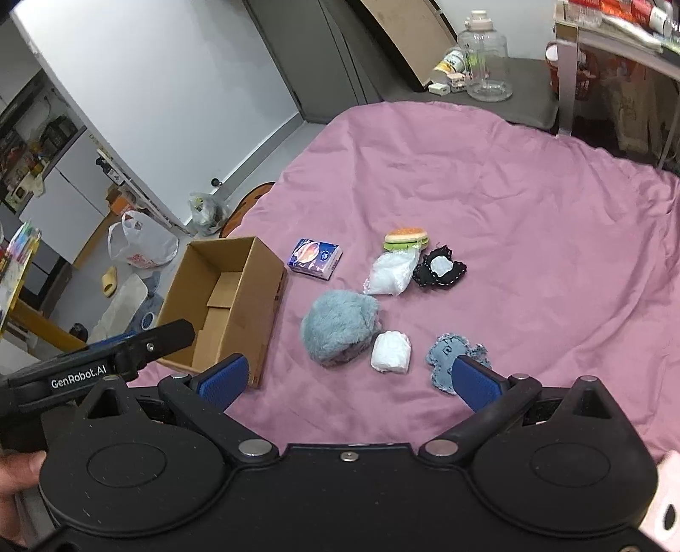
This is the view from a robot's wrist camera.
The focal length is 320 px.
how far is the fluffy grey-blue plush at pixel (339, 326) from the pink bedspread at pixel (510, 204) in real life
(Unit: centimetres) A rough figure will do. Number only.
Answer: 31
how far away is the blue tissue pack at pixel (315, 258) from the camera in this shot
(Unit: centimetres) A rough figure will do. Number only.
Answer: 47
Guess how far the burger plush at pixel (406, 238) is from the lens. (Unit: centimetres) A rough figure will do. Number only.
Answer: 42
